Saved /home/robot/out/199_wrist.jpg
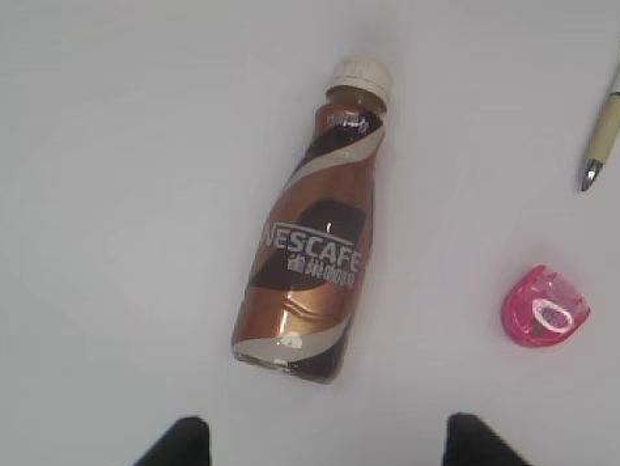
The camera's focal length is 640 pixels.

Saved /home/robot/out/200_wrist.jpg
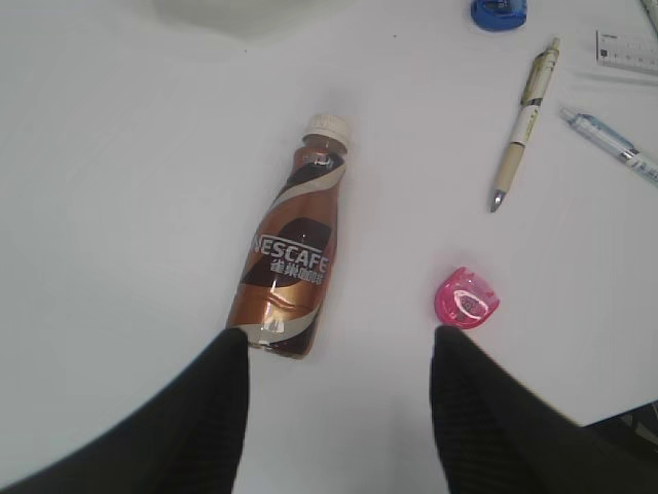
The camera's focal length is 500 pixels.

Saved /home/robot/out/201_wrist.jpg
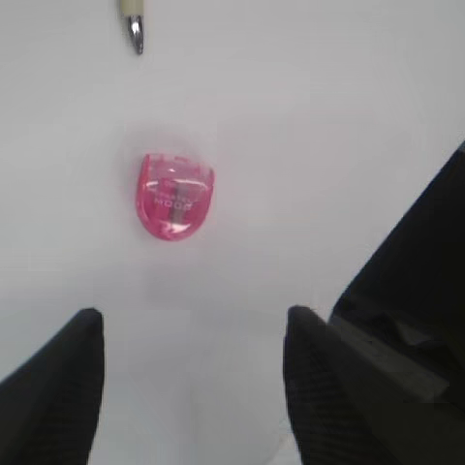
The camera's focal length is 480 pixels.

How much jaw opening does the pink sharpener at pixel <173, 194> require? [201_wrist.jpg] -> 3.6cm
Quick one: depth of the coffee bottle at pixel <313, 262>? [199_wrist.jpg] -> 30.1cm
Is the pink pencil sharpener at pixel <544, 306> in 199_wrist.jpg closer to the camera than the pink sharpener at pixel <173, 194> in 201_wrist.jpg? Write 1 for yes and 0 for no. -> 0
